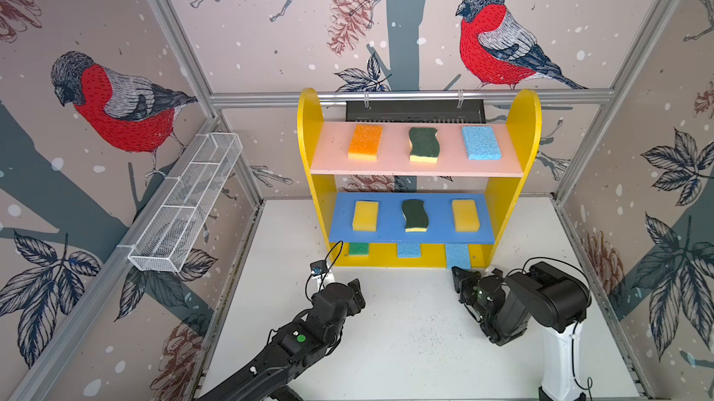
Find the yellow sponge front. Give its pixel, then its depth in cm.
(467, 219), 95.0 cm
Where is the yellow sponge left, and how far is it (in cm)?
(365, 217), 95.3 cm
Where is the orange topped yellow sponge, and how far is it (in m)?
(365, 139), 0.768 m
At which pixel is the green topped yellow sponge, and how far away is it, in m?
(356, 249), 1.040 m
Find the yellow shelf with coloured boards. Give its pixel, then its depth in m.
(427, 197), 1.012 m
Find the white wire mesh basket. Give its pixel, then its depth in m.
(169, 238), 0.721 m
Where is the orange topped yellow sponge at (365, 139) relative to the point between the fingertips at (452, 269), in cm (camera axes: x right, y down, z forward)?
-25.5, -34.8, -23.5
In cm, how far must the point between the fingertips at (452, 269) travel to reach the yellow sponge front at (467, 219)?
16.9
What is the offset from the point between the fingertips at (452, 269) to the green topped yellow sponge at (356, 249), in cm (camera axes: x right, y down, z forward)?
-30.8, -6.1, 3.7
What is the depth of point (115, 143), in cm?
65.7
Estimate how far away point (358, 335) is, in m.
0.888
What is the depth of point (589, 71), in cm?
90.3
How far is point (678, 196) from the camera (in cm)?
72.9
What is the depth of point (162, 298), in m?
0.780
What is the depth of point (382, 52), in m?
0.882
